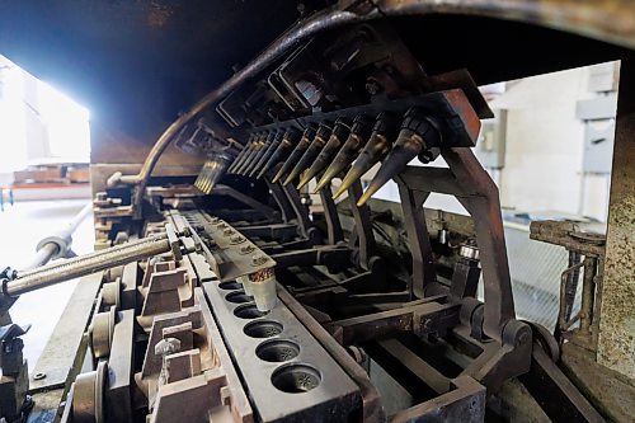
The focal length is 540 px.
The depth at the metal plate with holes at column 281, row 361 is 61.9 cm.
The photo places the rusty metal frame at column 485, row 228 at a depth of 81.3 cm.
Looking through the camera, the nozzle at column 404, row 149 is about 67.4 cm away.
